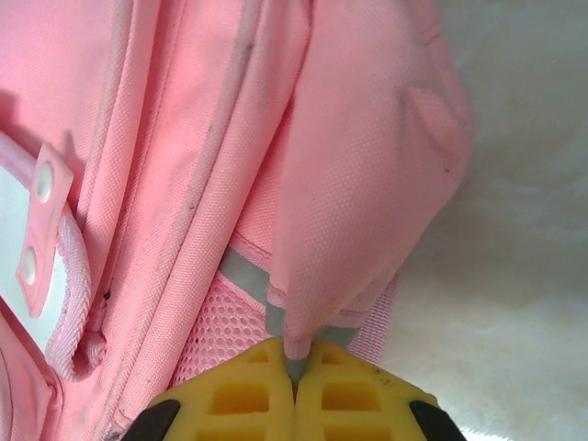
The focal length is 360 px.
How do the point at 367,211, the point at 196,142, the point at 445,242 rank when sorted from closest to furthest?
the point at 367,211
the point at 196,142
the point at 445,242

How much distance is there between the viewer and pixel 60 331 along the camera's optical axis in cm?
12.1

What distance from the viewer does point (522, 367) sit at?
118 millimetres

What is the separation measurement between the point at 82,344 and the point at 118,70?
3.66 inches

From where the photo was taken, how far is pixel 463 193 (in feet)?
0.403

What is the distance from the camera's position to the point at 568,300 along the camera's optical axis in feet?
0.366

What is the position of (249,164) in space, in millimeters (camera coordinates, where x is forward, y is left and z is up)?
(101, 13, 17)

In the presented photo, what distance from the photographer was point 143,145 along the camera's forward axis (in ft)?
0.376

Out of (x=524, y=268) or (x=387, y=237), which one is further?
(x=524, y=268)

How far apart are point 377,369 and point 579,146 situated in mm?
94

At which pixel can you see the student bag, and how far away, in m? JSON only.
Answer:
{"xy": [184, 138], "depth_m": 0.106}

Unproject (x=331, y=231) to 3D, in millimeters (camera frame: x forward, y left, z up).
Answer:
(80, -8, -2)

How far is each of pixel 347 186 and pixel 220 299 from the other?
2.33 inches

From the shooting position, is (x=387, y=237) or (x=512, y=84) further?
(x=512, y=84)

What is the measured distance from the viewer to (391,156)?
0.083 m

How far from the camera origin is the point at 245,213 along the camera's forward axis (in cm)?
10.9

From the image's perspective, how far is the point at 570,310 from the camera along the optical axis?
11.1 cm

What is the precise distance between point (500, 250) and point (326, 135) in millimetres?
75
